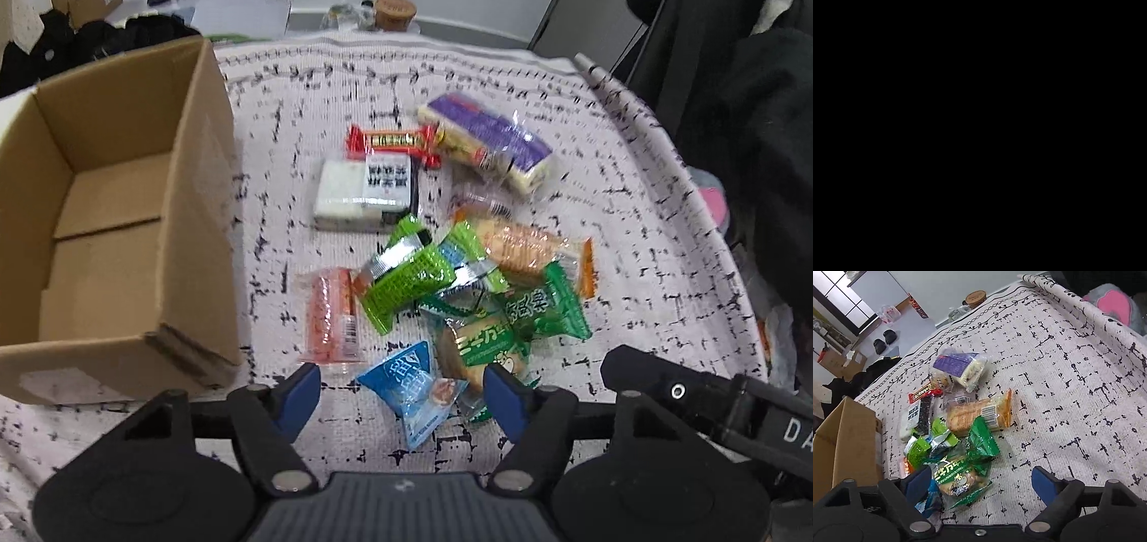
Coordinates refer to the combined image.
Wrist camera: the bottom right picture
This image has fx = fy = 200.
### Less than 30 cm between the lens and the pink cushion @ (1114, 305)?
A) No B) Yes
B

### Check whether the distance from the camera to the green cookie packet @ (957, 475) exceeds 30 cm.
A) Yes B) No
B

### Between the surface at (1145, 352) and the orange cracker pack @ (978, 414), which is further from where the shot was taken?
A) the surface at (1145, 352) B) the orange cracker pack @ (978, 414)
B

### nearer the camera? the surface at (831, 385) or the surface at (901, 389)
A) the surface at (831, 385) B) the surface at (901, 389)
B

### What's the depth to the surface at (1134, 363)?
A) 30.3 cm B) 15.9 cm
B

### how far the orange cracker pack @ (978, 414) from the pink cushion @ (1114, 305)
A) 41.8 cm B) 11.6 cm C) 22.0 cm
C

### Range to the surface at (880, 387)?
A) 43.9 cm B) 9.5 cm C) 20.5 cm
A

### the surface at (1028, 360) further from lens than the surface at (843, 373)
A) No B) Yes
A

